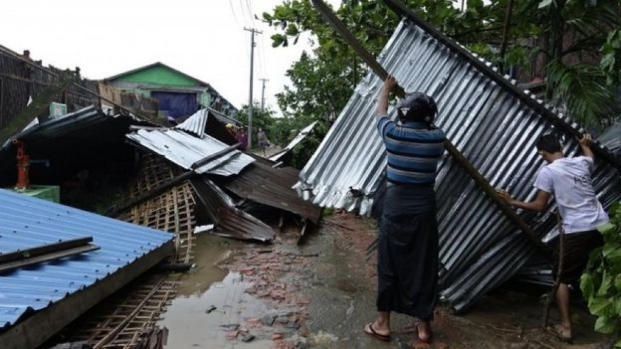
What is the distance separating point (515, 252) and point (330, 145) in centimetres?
193

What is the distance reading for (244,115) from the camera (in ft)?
107

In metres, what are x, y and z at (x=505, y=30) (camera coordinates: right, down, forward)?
(2.00, -1.48, 4.84)

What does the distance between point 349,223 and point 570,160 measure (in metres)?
5.38

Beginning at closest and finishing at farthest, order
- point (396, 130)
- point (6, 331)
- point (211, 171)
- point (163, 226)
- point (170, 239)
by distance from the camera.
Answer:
point (6, 331), point (396, 130), point (170, 239), point (163, 226), point (211, 171)

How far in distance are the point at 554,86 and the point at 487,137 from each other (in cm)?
77

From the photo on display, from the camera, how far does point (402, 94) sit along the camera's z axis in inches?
157

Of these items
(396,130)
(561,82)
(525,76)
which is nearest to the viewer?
(396,130)

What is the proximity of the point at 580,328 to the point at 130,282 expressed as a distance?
417 centimetres

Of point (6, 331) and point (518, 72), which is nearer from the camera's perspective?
point (6, 331)

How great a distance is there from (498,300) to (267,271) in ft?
8.47

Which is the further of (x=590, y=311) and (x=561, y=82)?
(x=561, y=82)

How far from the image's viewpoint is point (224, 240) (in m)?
6.98

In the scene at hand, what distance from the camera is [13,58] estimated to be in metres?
8.83

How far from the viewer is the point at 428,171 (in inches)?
137

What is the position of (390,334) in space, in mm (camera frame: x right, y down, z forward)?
(648, 1289, 3801)

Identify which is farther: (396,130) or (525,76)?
(525,76)

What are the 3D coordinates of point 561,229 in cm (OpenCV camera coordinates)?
(191, 42, 360)

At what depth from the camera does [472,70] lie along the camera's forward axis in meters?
4.31

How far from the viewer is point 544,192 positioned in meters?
3.59

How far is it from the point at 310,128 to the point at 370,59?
9510 mm

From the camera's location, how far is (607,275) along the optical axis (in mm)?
2695

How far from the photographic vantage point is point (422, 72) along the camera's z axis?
4.53m
